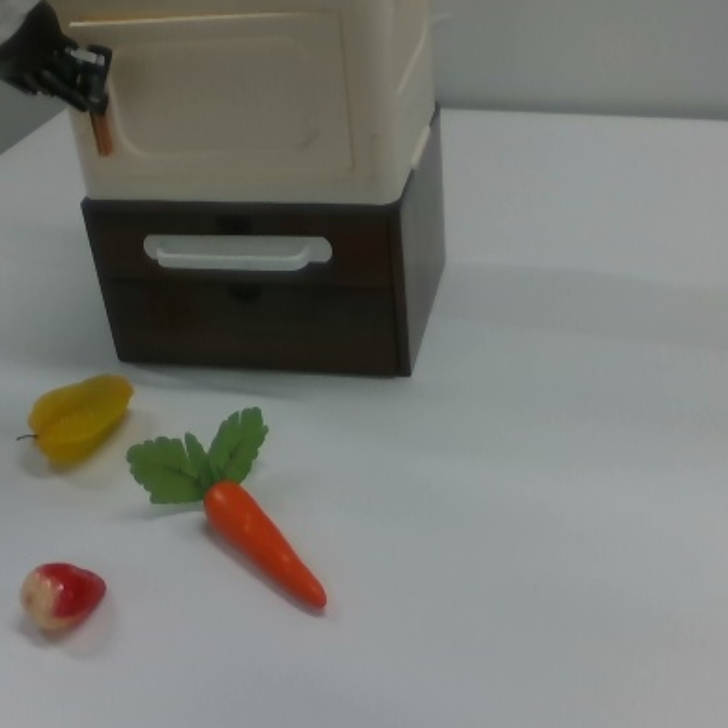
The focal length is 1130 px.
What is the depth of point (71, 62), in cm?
100.6
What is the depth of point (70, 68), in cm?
101.6
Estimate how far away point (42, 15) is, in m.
0.964
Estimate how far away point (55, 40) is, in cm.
98.3
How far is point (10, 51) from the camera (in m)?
0.956
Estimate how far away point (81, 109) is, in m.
1.116
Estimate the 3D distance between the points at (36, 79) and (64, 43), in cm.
6.1
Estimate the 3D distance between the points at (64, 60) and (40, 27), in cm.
4.6
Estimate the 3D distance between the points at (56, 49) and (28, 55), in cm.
3.0
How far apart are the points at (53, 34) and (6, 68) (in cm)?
5.0
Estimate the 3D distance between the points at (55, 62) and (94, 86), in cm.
4.6
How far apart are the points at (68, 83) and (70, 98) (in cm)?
5.9
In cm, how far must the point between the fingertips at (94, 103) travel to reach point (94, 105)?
2.7
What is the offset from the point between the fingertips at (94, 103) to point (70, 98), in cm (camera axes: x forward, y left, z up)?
-2.2, 2.0, 0.1
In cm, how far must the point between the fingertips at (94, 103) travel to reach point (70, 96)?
3.0
